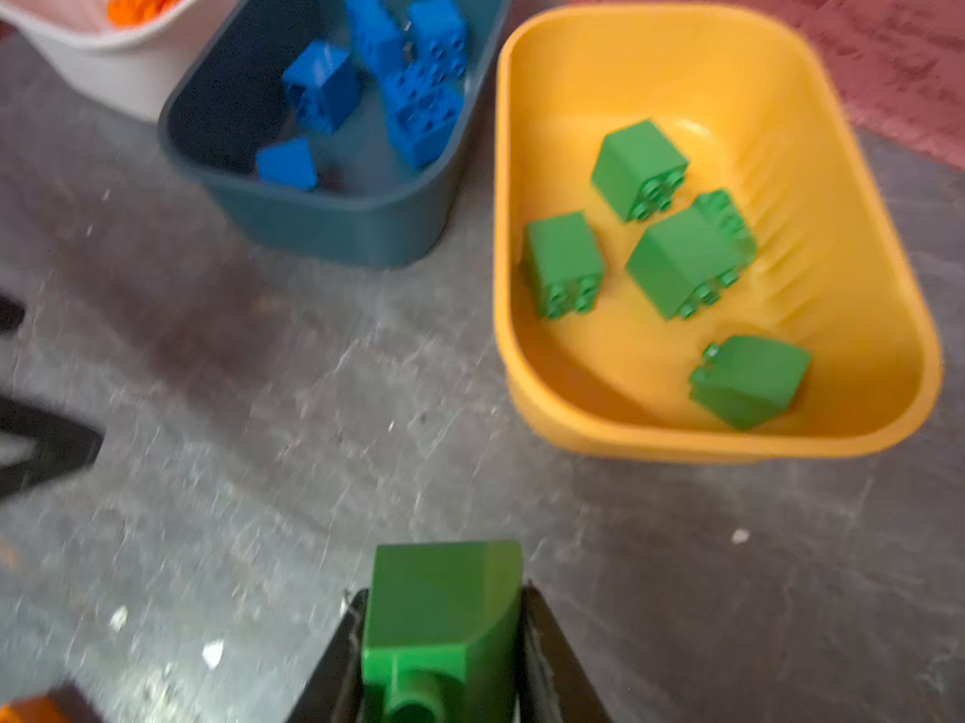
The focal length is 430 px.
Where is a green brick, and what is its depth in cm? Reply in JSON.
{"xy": [640, 163], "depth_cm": 24.2}
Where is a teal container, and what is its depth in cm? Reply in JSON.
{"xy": [372, 219], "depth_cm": 21.2}
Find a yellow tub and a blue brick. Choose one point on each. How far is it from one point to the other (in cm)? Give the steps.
Yellow tub: pixel (708, 70), depth ≈ 26.3 cm
Blue brick: pixel (320, 78), depth ≈ 28.6 cm
Difference in the image plane ≈ 24.3 cm
Depth difference = 28.6 - 26.3 = 2.3 cm
Total distance = √(difference in the image plane² + depth difference²) = √(24.3² + 2.3²) = 24.4 cm
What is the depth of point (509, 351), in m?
0.166
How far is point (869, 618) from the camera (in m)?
0.182
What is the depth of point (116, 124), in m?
0.333
